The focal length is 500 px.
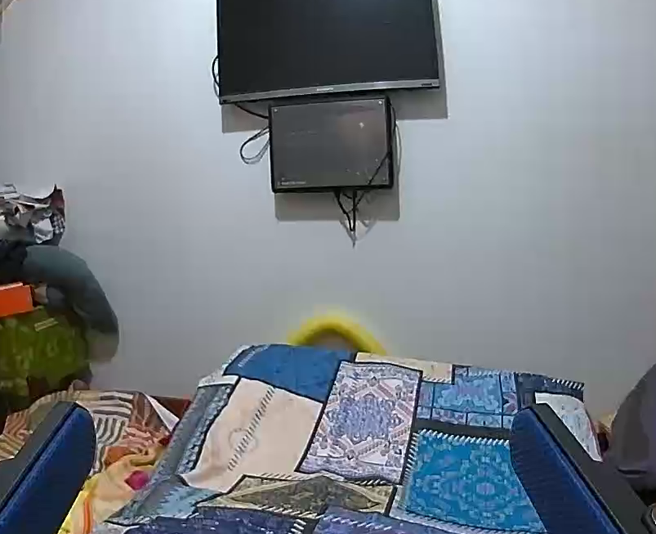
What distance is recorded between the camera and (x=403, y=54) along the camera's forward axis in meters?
1.47

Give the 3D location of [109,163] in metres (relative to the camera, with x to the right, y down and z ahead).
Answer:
(-0.837, -0.403, 1.793)

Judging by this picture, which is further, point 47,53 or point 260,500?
point 47,53

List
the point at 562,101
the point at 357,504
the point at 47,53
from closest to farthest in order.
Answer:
the point at 357,504 → the point at 562,101 → the point at 47,53

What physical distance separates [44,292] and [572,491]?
1855mm

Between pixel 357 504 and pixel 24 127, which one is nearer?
pixel 357 504

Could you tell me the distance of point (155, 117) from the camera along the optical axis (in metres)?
1.73

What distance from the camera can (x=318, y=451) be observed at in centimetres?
81.9

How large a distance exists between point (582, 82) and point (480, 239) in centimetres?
64.1

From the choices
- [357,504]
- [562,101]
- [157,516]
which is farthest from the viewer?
[562,101]

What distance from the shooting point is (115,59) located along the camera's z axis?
5.683 feet

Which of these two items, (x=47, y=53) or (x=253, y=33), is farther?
(x=47, y=53)

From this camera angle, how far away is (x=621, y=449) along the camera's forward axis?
4.449 feet

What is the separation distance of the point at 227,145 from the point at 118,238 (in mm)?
568

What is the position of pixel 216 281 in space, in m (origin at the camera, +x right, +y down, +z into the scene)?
(-0.397, 0.053, 1.782)

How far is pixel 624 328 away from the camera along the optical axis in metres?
1.53

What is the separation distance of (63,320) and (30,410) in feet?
2.04

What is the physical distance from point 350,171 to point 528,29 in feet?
2.55

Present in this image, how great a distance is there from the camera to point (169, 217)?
5.836 feet

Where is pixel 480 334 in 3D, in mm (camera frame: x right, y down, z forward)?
(514, 226, 1635)

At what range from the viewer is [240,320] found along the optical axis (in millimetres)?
1789

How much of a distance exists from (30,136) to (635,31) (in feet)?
7.89

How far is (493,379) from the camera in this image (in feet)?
3.15
